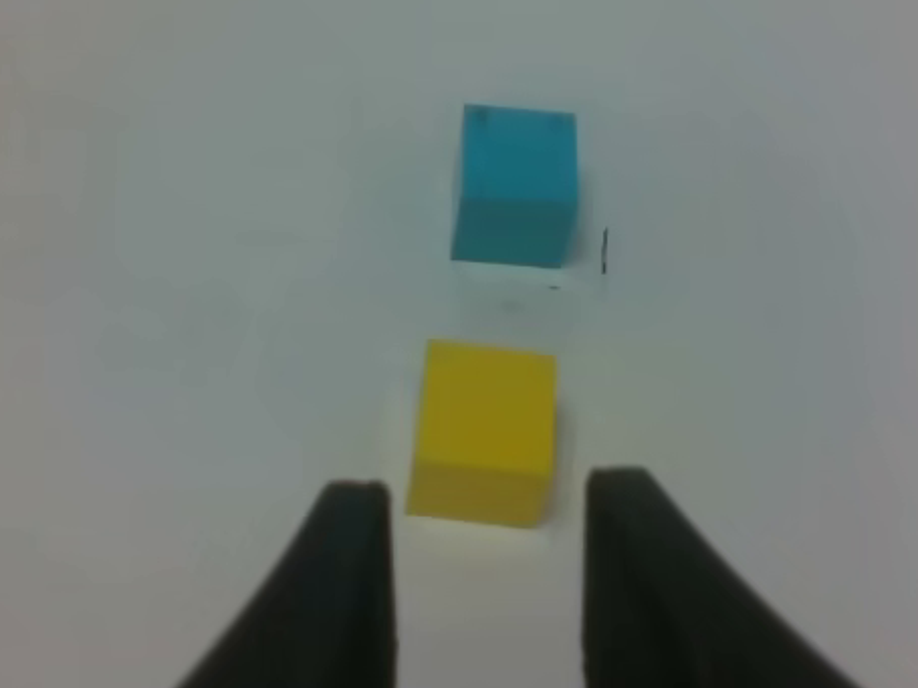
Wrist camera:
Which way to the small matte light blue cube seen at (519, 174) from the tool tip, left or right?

right

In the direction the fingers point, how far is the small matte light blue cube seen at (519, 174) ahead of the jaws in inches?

approximately 11.4 in

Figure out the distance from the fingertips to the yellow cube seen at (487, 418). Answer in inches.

approximately 9.4 in

